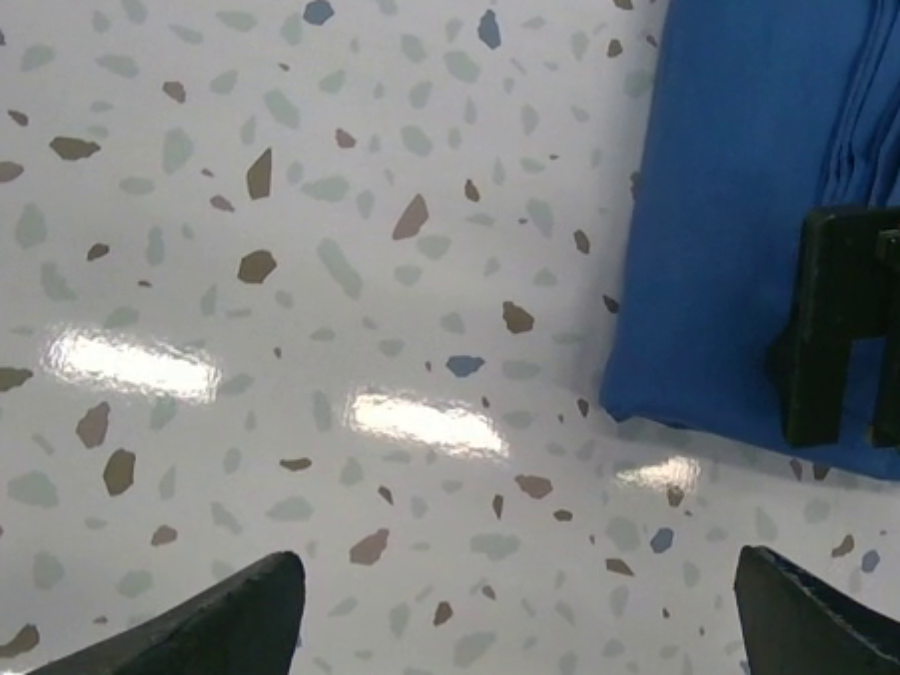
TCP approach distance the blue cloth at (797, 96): 31.1cm
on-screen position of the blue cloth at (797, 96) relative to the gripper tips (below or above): above
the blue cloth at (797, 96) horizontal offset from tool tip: 13.0cm right
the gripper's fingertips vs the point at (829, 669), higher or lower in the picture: higher
